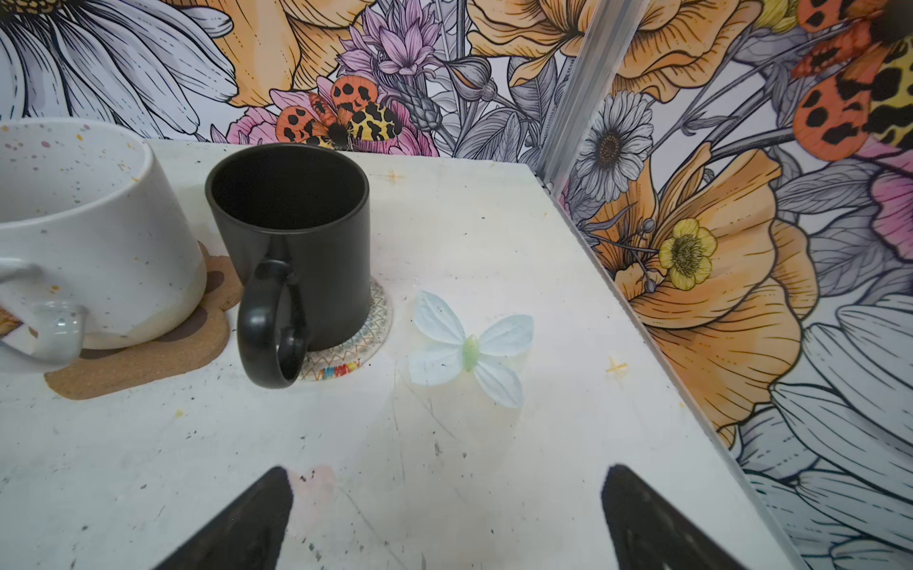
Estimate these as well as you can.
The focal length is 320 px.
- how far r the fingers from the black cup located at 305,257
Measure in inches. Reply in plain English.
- Straight-line range from the fingertips to the black cup located at 305,257: 4.7 in.
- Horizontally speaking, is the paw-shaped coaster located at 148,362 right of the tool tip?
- No.
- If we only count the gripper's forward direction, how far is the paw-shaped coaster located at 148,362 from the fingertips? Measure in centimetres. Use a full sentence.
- The approach-axis offset between the TCP and the paw-shaped coaster located at 148,362 is 10.0 cm.
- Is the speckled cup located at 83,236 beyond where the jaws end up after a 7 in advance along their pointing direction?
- No.
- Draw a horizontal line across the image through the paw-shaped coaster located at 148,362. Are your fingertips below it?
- Yes.
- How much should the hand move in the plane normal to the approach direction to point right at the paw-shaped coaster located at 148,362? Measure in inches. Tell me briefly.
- It's 7.2 in left and 1.3 in down.
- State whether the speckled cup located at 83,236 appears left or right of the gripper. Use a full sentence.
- The speckled cup located at 83,236 lies to the gripper's left.
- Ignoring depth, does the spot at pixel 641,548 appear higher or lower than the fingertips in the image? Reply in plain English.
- In the image, the spot at pixel 641,548 appears lower than the fingertips.
